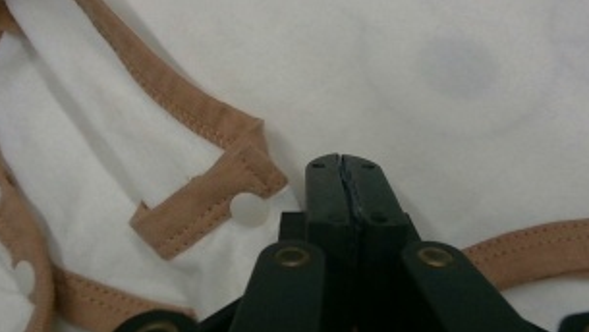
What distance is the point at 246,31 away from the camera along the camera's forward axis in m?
0.14

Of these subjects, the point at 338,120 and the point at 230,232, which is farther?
the point at 338,120

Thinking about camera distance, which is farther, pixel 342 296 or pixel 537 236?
pixel 537 236

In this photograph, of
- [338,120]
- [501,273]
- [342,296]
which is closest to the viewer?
[342,296]

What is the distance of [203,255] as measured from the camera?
0.09 metres

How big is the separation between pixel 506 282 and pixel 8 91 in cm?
16.1

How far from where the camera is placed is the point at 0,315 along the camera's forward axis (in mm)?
109

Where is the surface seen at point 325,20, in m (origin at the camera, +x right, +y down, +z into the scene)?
(0.010, -0.048, 0.139)

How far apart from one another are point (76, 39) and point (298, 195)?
0.286ft

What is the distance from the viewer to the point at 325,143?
123 mm

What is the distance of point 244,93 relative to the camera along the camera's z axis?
13.1 centimetres

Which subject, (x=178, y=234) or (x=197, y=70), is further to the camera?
(x=197, y=70)

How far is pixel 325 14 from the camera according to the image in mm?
139

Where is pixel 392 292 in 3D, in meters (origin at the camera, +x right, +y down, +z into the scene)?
(0.018, 0.024, 0.078)

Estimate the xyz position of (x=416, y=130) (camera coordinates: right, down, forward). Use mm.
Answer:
(35, -10, 122)

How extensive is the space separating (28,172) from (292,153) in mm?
80

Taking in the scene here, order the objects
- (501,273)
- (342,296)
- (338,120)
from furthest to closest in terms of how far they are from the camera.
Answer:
(338,120)
(501,273)
(342,296)

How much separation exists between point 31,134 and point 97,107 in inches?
1.21

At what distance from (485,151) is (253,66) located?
75 mm

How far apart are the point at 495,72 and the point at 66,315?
0.452ft

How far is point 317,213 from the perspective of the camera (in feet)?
0.26

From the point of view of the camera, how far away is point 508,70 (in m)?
0.13

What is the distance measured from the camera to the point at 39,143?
0.13 meters
